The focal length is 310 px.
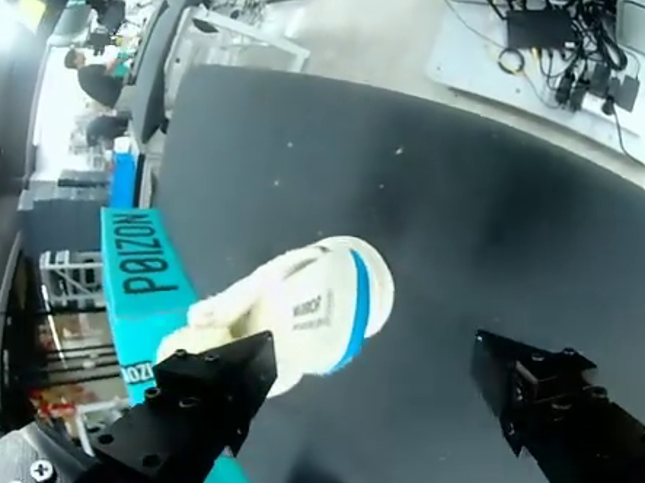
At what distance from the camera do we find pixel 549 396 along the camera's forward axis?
0.055 metres

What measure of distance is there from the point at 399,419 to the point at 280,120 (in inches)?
11.83

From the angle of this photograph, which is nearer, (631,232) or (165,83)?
(631,232)

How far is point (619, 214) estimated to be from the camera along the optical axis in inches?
3.98

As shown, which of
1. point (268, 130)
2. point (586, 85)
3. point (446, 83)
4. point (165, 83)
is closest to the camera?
point (268, 130)

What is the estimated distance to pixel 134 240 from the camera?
1.858 ft

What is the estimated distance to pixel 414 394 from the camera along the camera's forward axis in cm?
19.7

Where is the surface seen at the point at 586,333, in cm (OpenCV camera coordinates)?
(13.8, 5.3, 11.4)

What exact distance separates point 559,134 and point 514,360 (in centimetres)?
83.7

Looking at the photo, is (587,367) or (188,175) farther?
(188,175)

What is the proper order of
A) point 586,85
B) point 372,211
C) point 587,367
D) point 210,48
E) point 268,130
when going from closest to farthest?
point 587,367, point 372,211, point 268,130, point 586,85, point 210,48

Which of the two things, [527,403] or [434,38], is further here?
[434,38]

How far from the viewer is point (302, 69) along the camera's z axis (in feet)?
4.607

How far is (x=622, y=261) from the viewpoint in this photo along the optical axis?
0.329 feet

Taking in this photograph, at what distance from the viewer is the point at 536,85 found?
596 mm

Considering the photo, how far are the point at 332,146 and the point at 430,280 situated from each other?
0.442ft

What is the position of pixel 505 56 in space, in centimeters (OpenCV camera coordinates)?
(50.4, -53.8, 64.5)

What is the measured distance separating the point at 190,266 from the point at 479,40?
974 millimetres

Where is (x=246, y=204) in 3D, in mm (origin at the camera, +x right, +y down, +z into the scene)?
(-89, -42, 349)

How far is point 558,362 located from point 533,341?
0.299 ft

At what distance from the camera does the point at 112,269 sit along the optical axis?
1.524 feet

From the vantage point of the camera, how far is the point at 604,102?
441 millimetres

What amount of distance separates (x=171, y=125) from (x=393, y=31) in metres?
0.912
